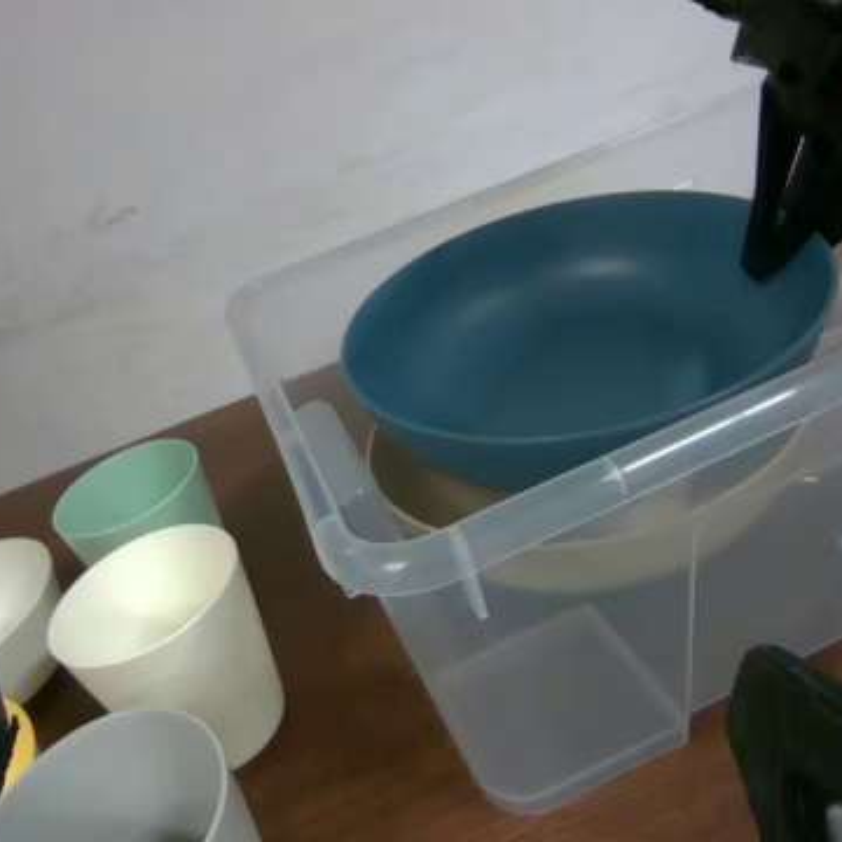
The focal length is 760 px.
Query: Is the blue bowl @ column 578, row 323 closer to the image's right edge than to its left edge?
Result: yes
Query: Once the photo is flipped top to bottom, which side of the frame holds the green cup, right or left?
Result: left
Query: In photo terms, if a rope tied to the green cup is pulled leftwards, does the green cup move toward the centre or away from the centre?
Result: away from the centre
